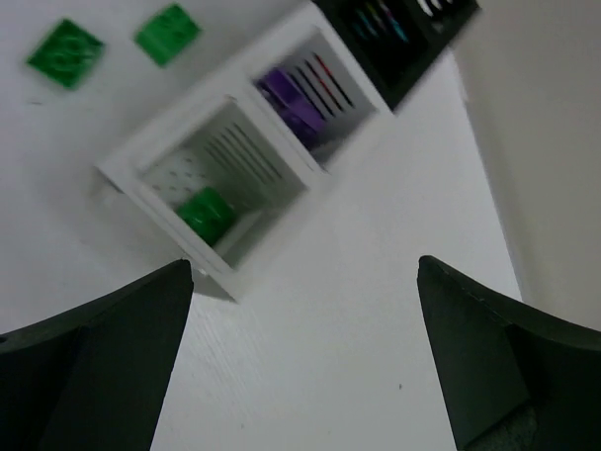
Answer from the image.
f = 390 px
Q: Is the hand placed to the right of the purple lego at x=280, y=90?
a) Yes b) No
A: a)
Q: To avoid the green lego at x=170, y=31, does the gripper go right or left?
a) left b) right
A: b)
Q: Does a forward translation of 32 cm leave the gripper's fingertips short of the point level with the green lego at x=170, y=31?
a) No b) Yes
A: a)
